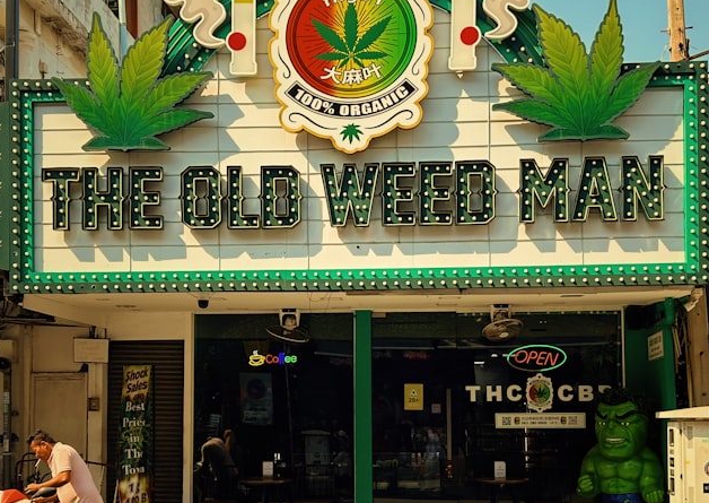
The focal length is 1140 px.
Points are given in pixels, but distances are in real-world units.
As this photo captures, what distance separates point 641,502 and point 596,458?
2.50ft

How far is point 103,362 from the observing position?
621 inches

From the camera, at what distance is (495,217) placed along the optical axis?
1273 centimetres

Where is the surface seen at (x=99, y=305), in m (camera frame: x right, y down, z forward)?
(-3.26, 0.69, 14.71)

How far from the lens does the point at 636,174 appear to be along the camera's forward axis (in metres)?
12.6

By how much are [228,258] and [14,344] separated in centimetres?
475

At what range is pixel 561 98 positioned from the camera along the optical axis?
12.5 meters

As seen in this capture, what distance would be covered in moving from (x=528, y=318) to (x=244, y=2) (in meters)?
5.67

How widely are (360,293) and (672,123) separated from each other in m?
4.03

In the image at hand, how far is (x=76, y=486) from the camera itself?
11765 millimetres

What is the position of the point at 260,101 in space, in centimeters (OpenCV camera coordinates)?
(-108, -172, 1308)

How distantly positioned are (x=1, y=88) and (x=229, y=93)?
475 cm

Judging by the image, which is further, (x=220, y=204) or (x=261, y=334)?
(x=261, y=334)

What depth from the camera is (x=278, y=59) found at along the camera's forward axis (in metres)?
12.9

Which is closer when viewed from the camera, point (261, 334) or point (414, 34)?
point (414, 34)

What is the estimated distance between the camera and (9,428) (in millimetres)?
15824

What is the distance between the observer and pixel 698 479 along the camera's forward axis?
1196 cm

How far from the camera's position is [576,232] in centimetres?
1268

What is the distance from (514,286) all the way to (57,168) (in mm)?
5400

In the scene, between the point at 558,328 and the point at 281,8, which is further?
the point at 558,328

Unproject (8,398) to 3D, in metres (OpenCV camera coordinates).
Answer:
(-4.76, 2.02, 15.84)
